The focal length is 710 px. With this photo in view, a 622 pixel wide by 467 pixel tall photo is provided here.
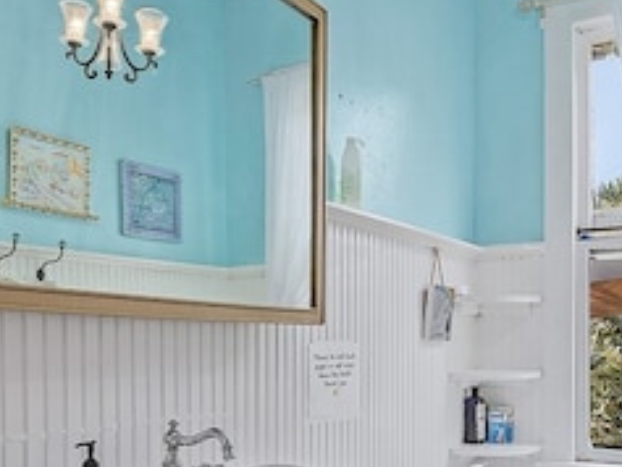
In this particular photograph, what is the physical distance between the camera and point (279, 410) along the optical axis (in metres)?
1.87

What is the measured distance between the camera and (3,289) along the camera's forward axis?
1211 millimetres

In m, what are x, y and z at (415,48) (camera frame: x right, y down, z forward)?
(0.41, -0.68, 2.89)

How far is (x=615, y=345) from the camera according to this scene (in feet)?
9.98

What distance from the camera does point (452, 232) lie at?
316 cm

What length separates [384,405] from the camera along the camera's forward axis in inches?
93.8

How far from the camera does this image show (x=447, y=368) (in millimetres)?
2930

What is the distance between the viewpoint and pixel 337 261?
217 cm

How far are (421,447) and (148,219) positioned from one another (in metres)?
1.56

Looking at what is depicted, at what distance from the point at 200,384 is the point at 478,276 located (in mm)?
1991

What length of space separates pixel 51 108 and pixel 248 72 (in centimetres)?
61

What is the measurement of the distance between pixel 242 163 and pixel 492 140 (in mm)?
1878

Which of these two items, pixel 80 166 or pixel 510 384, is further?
pixel 510 384

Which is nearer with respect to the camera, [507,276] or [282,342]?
[282,342]

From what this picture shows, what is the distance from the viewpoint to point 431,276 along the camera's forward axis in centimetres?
284

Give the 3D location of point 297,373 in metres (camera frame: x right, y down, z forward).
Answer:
(-0.03, 0.40, 1.96)

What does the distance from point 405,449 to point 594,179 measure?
5.07 ft

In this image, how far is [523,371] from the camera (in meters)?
3.14

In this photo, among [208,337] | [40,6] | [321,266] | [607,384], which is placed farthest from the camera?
[607,384]

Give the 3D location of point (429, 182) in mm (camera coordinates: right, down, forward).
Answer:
(487, -186, 2946)

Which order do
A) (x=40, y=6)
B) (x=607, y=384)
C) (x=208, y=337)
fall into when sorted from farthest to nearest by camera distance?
(x=607, y=384) → (x=208, y=337) → (x=40, y=6)

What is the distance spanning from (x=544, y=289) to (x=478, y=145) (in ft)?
2.47

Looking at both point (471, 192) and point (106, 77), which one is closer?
point (106, 77)
